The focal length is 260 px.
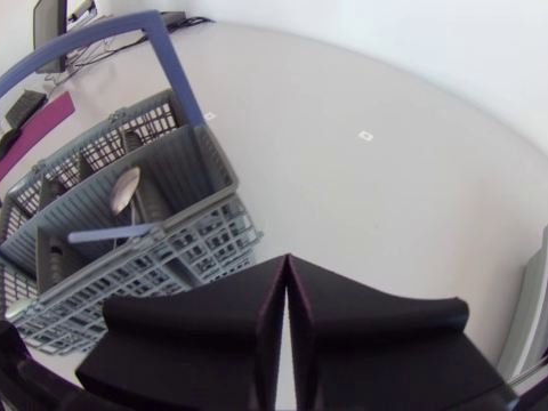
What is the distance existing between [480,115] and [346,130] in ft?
0.99

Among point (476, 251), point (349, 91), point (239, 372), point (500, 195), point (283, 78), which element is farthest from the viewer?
point (283, 78)

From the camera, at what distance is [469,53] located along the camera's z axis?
1.058 ft

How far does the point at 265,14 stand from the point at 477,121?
622 mm

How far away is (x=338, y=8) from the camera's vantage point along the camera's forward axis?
0.46m

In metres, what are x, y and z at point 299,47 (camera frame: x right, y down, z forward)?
(0.056, -0.371, 0.528)

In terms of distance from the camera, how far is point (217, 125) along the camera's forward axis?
0.36 meters

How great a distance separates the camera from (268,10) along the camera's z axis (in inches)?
23.05

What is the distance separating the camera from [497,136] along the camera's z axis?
1.064 feet

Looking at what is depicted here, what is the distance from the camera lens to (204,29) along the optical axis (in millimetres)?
701

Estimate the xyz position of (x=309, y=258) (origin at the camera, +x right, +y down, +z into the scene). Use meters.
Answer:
(0.033, 0.050, 0.236)

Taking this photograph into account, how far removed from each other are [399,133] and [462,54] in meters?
0.26

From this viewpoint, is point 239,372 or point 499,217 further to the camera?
point 499,217

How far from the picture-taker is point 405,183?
280 mm

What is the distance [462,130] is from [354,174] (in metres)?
0.24

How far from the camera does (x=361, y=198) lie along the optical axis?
272mm

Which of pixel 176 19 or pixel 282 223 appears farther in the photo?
pixel 176 19

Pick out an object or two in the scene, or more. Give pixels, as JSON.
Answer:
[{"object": "spoon", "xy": [123, 187]}, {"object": "basket", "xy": [118, 223]}]
